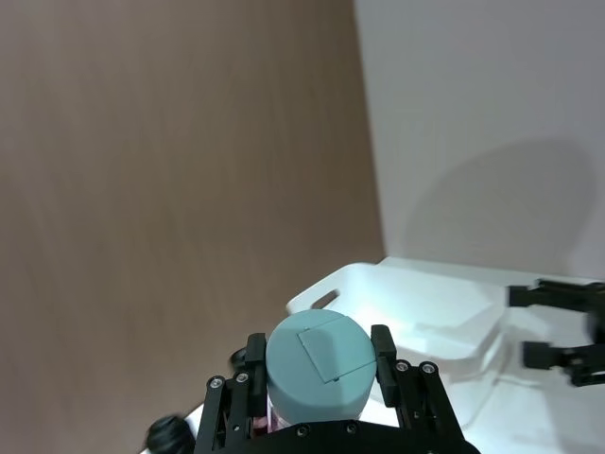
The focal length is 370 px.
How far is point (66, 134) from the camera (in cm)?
43.2
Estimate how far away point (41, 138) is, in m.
0.413
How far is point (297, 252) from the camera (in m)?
0.746
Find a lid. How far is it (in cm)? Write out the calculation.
Location: (319, 354)
Edge pixels: (267, 369), (374, 360)
Size in pixels = √((374 - 267)² + (369 - 360)²) = 107 px
Actual size ≈ 4.7 cm
Distance = focal length · actual size / size in pixels = 370 · 4.7 / 107 = 16.3 cm
